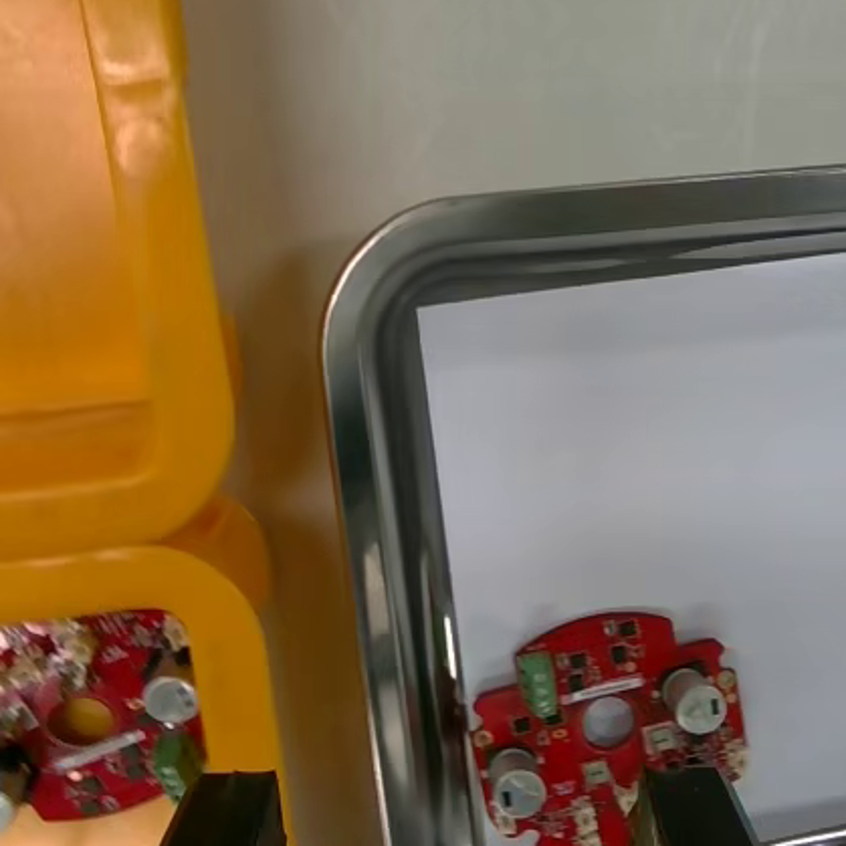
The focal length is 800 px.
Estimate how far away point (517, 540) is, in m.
0.251
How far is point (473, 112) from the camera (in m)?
0.224
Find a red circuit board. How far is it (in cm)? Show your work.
Location: (584, 800)
Edges: (495, 823), (715, 642)
Size in the image = sqrt((715 - 495)^2 + (823 - 642)^2) = 285 px
Real size: about 9.5 cm
Depth = focal length * real size / size in the image = 800 * 9.5 / 285 = 26.7 cm
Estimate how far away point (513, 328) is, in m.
0.236
